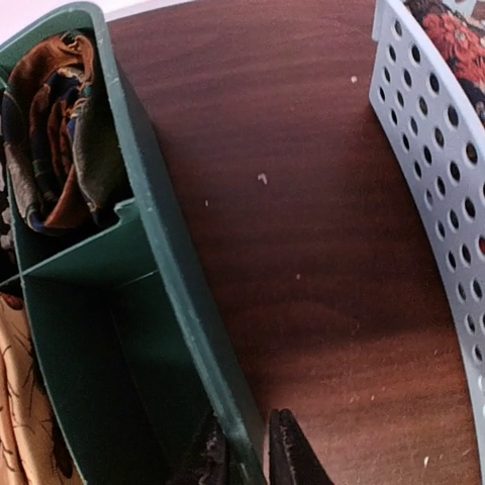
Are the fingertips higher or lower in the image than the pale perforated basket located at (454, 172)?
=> Lower
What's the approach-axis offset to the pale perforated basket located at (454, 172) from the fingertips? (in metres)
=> Approx. 0.050 metres
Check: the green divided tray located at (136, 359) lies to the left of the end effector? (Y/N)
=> Y
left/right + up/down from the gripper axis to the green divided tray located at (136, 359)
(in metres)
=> Left by 0.054 metres / down by 0.028 metres
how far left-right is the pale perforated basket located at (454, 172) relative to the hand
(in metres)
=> Right by 0.078 metres
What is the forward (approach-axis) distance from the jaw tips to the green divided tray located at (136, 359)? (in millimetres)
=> Approx. 57 millimetres
